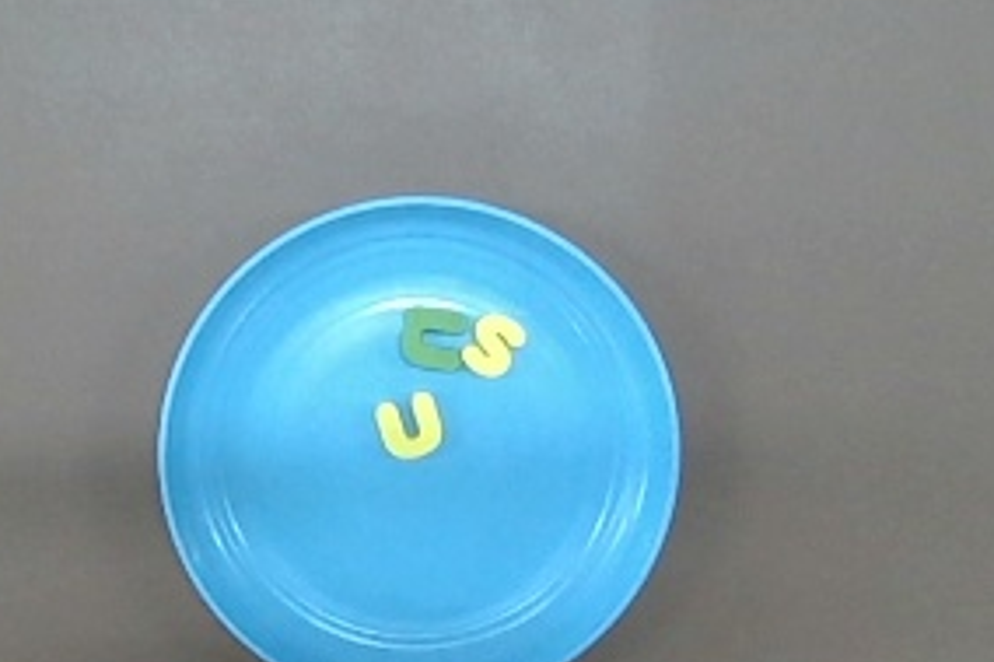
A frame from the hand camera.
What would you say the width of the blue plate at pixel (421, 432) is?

Roughly 19.5 cm.

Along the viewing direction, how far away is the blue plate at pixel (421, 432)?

Roughly 52.7 cm.

